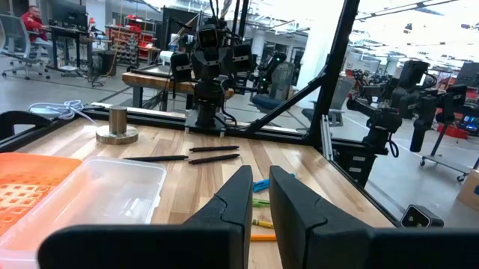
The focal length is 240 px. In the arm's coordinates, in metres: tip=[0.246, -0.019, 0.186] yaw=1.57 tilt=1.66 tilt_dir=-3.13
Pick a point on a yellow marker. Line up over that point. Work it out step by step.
Yellow marker: pixel (258, 223)
Where the gripper would land: below the image
Gap right in the image ≈ 0.044 m
Gap up in the image ≈ 0.237 m
Image right, in the arm's axes = (cos(yaw), sin(yaw)) = (cos(1.57), sin(1.57)) = (0.001, 1.000)
Image up, in the arm's axes = (-sin(yaw), cos(yaw)) = (-1.000, 0.001)
Move = gap right × image right + gap up × image up = 0.044 × (0.001, 1.000) + 0.237 × (-1.000, 0.001) = (-0.237, 0.044) m
Target = tip + move = (0.246, -0.019) + (-0.237, 0.044) = (0.009, 0.025) m
Length of the move = √((-0.237)² + 0.044²) = 0.241 m
Already lined up (within 0.02 m)? 0.241 ≥ 0.02, so no
